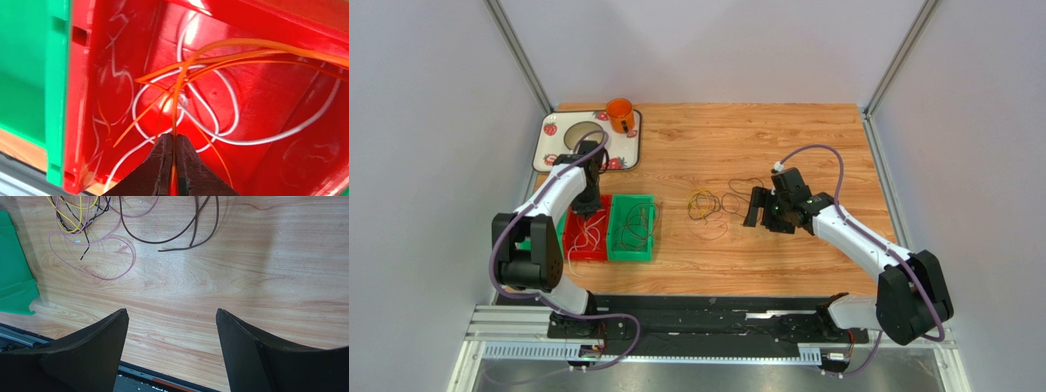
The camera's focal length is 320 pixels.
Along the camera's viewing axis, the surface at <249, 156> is 22.7 cm out.
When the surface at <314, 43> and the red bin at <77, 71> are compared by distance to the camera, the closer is the surface at <314, 43>.
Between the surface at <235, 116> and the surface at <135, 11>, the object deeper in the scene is the surface at <235, 116>.
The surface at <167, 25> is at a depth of 19.1 cm.
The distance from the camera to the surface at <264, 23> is 9.8 cm.
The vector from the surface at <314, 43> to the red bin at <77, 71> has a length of 8.8 cm.
